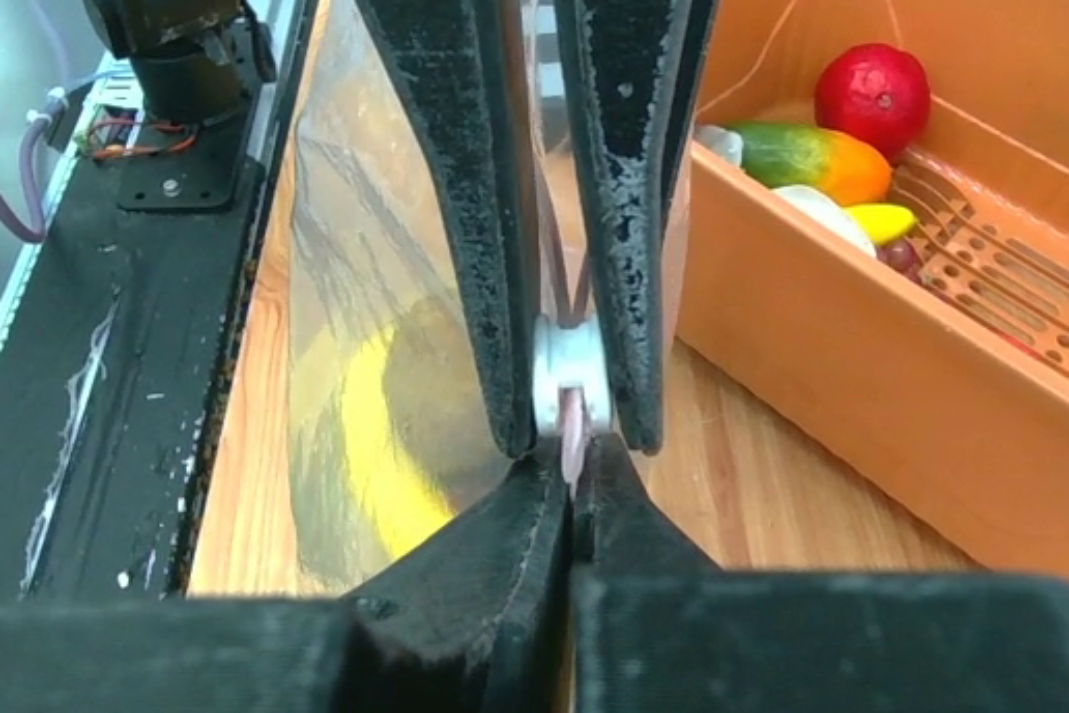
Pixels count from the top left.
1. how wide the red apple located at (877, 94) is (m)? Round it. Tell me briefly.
0.07m, roughly.
